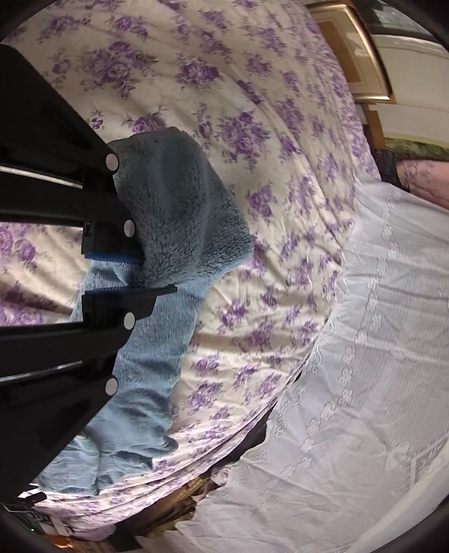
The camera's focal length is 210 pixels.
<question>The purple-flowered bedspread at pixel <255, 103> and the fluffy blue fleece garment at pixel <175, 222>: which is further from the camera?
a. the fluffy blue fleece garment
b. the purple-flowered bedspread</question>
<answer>b</answer>
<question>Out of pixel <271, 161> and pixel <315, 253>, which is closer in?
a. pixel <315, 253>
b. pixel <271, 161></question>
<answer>b</answer>
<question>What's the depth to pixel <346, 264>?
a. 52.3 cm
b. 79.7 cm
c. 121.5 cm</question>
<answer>a</answer>
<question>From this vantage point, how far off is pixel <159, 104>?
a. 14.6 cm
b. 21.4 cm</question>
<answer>a</answer>
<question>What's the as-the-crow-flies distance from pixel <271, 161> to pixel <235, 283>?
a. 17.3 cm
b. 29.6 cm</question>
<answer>a</answer>
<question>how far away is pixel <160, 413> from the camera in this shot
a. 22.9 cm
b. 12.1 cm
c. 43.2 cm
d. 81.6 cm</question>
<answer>a</answer>
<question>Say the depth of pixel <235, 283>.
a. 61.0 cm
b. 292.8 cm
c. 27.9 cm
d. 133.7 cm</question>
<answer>c</answer>
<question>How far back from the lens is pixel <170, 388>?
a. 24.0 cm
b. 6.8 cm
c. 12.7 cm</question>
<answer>a</answer>
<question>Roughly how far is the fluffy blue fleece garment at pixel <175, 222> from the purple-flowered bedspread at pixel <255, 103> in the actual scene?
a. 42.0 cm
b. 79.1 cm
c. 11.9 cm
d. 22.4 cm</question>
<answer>d</answer>
